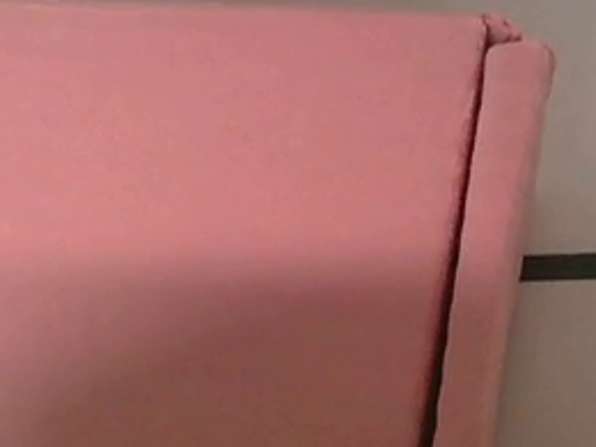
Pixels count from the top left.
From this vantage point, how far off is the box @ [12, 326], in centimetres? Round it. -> Roughly 10 centimeters
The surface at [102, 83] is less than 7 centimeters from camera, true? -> Nope
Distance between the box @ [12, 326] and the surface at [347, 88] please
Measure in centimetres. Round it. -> Roughly 5 centimeters
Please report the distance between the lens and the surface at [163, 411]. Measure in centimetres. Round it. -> Roughly 10 centimeters
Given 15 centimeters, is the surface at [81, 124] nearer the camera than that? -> Yep
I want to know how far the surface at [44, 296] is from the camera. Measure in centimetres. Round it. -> Roughly 10 centimeters
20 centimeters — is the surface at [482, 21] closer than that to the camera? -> Yep
